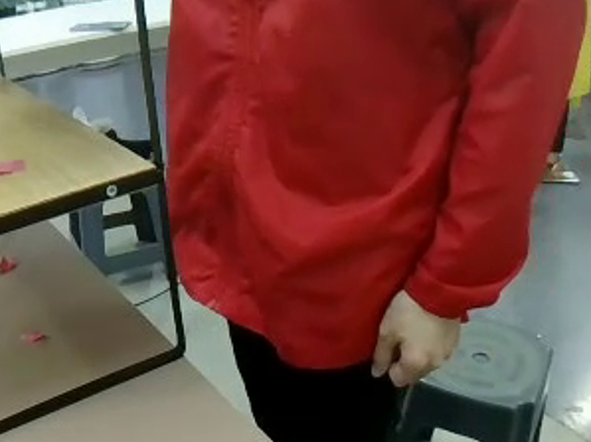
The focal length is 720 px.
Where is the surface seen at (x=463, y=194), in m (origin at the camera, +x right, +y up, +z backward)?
(0.140, 0.024, -0.583)

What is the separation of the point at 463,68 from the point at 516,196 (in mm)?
120

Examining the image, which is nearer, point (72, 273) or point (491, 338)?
point (72, 273)

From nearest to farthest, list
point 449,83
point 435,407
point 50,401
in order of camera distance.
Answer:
point 50,401
point 449,83
point 435,407

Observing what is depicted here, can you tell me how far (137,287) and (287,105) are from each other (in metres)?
1.810

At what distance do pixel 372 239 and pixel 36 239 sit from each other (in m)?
0.367

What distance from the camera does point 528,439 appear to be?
123.3cm

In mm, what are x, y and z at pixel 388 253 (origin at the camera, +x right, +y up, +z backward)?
(87, -29, -660)

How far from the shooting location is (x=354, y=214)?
25.33 inches

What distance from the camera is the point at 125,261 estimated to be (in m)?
2.331

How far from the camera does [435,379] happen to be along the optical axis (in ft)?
4.023

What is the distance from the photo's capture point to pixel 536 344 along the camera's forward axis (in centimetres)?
132.2

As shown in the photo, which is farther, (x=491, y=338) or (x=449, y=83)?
(x=491, y=338)

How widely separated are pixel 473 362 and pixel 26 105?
93.5 centimetres

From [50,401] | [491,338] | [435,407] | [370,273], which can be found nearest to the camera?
[50,401]

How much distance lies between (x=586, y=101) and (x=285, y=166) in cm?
421.1

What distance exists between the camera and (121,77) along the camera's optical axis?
382.5 centimetres

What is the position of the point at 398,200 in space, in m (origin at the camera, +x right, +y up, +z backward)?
(0.091, 0.019, -0.630)

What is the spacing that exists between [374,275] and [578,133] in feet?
11.368

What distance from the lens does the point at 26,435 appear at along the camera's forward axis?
469 millimetres

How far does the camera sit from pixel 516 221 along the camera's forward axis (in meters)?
0.585

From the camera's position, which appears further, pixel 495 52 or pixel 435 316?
pixel 435 316

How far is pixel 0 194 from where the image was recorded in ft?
1.478
